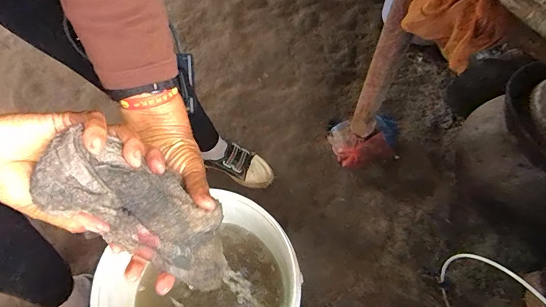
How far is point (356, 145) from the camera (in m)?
0.938
